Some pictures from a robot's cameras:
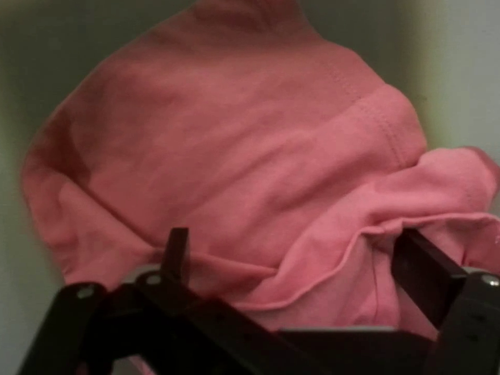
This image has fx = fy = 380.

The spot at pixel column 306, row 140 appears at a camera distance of 17.1 cm.
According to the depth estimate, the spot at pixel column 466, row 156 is 16.3 cm from the camera.
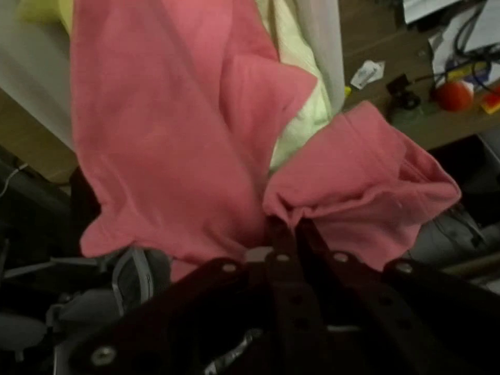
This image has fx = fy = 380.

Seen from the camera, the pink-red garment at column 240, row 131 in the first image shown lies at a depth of 17.1 cm.
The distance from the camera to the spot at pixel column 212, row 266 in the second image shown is 11.9 cm.
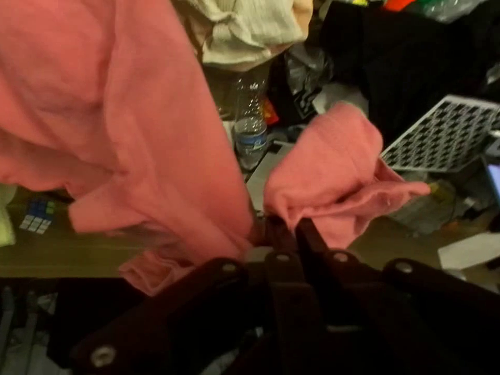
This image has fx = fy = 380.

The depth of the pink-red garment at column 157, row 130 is 16.2 cm.
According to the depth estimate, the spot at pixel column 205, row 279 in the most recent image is 11.3 cm from the camera.
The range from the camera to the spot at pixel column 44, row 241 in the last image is 99.2 cm.
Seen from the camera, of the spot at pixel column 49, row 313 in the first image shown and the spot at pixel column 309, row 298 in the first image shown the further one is the spot at pixel column 309, row 298 in the first image shown.
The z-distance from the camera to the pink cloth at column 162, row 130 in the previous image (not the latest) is 16.2 cm.
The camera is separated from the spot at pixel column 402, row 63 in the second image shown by 89.2 cm.
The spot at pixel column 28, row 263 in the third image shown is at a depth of 105.2 cm.
